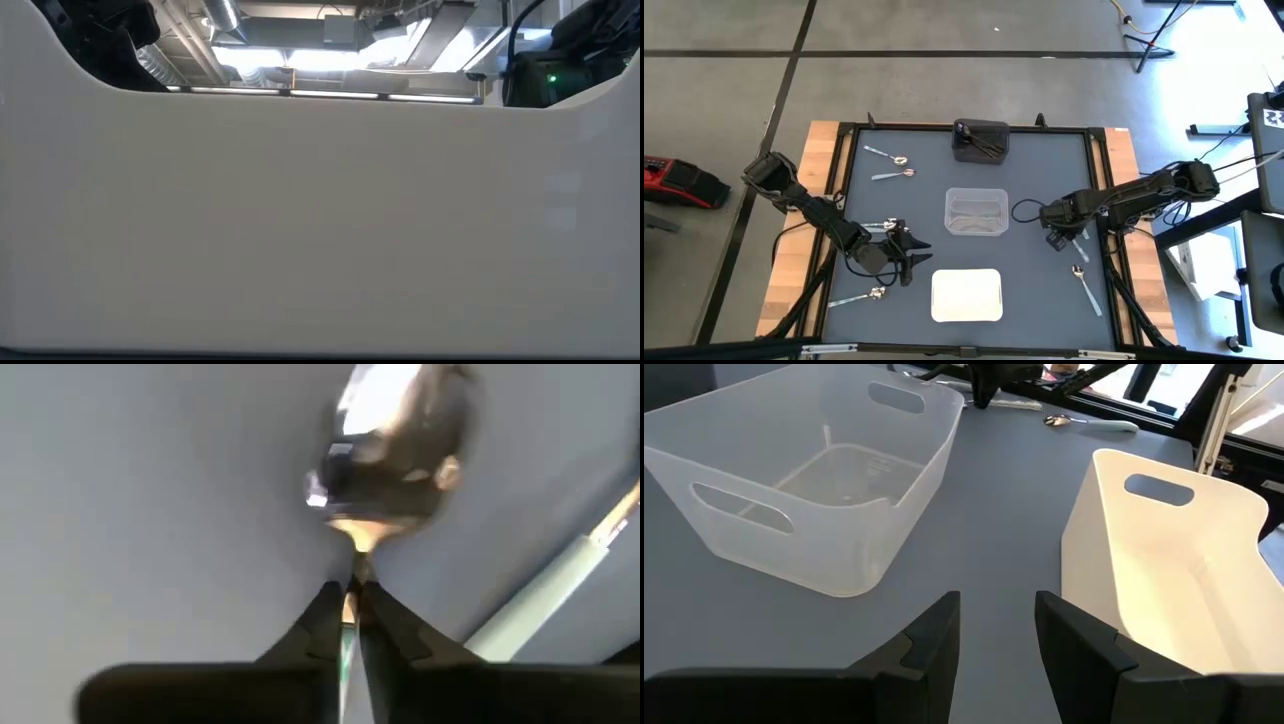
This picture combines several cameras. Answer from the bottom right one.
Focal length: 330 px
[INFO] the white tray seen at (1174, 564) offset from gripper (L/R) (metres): 0.176 to the right
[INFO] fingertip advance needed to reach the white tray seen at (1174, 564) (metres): 0.171
